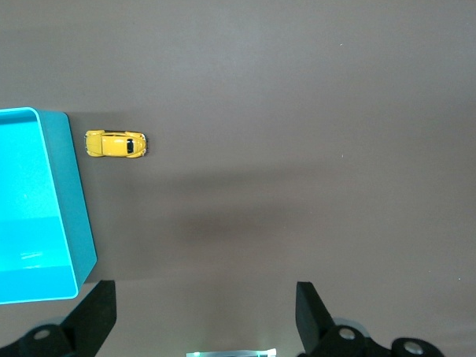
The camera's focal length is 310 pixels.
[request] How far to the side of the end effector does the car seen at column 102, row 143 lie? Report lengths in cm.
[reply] left: 20.0
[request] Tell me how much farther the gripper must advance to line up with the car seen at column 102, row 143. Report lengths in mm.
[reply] 357
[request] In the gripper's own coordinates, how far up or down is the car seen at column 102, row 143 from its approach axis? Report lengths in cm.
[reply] up: 7.8
